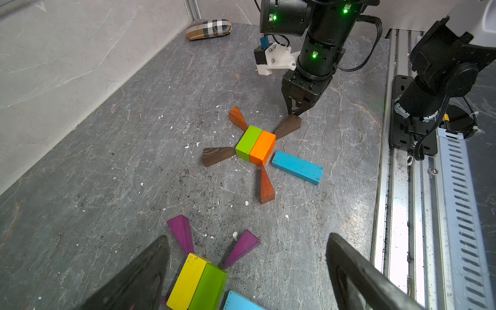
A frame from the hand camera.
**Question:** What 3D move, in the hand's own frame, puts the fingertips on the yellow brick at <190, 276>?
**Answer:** left: 7.8 cm, down: 16.4 cm, forward: 7.4 cm

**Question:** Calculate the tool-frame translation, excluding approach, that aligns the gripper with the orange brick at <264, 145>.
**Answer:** right: 3.2 cm, down: 5.8 cm

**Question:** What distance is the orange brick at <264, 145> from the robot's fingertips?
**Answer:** approximately 24.4 cm

